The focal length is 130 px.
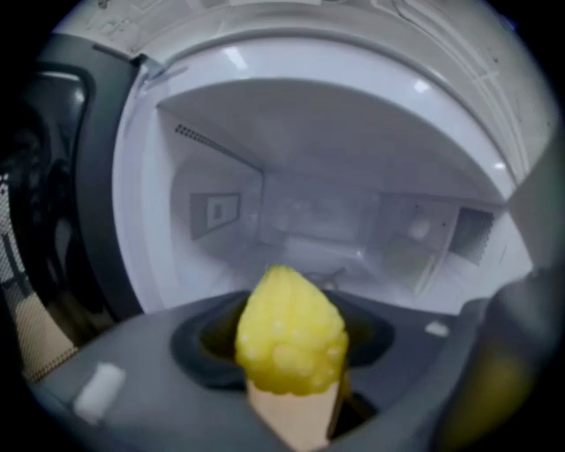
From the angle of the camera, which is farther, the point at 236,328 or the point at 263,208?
the point at 263,208

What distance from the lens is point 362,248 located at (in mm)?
313

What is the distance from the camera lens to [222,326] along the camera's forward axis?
6.8 centimetres

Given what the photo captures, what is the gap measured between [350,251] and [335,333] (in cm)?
28.0

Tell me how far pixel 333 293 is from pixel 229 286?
0.126 metres

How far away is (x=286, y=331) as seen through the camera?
7.3 cm

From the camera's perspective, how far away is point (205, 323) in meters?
0.057

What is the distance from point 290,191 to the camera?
0.969 ft

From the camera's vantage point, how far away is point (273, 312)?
0.278ft

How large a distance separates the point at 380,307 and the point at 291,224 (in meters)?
0.261

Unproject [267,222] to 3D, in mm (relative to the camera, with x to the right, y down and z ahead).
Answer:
(-40, -6, 315)

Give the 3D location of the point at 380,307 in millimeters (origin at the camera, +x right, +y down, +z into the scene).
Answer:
(59, 50, 63)

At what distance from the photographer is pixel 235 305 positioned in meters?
0.086

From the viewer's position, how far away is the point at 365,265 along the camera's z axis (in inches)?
10.87

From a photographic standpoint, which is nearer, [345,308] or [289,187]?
[345,308]

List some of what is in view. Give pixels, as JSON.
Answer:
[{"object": "corn", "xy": [292, 335]}]
